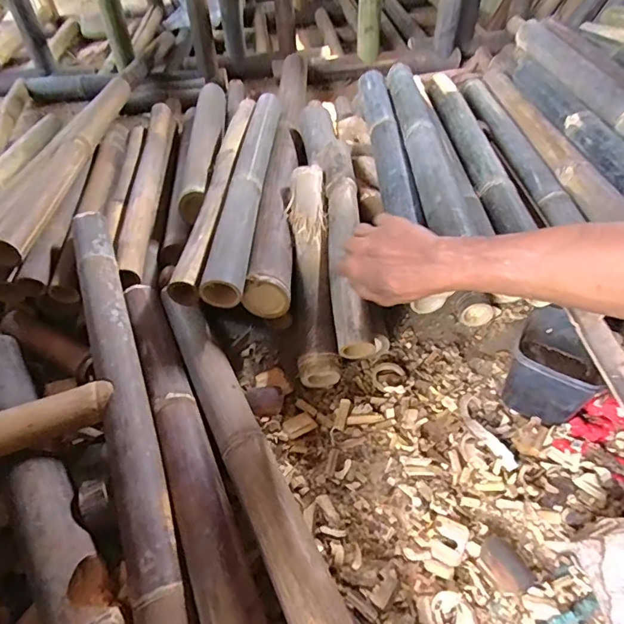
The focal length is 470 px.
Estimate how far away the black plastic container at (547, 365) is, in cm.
63.7
